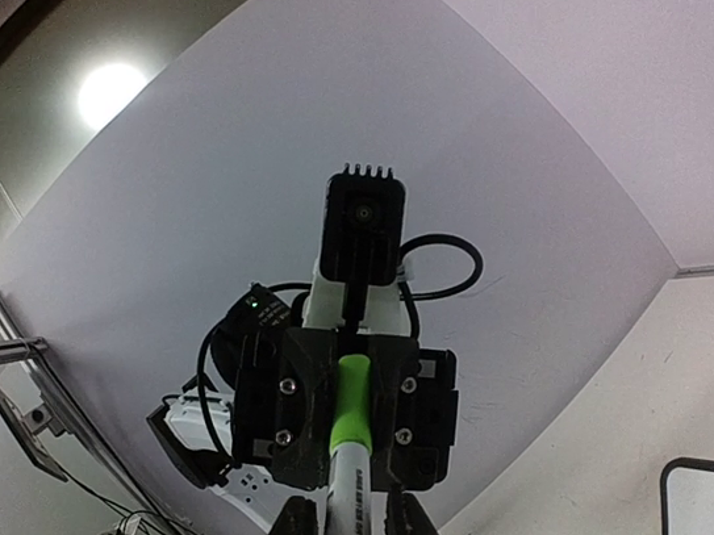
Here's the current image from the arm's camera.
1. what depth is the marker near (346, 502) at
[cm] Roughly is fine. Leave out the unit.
9
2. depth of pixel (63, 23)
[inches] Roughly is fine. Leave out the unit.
44
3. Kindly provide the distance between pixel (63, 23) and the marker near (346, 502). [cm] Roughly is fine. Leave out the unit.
165
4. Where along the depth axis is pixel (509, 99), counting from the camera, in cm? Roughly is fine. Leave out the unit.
79
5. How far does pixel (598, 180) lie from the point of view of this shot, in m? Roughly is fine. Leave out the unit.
0.79
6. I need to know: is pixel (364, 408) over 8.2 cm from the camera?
Yes.
